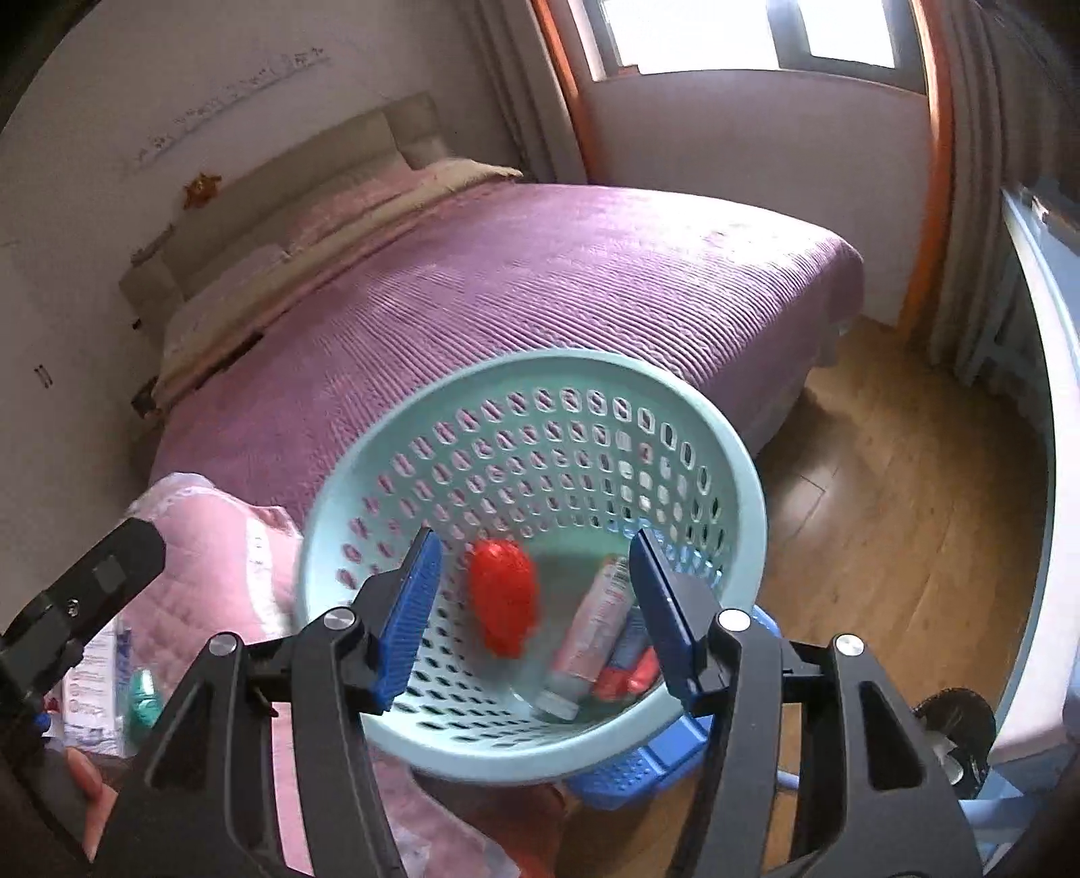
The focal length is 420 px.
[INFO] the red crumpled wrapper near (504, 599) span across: 6.0 centimeters.
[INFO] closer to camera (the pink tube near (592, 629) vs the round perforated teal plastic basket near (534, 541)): The pink tube.
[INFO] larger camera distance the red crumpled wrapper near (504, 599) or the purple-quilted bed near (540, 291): The purple-quilted bed.
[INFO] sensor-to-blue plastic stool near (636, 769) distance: 28.6 centimeters.
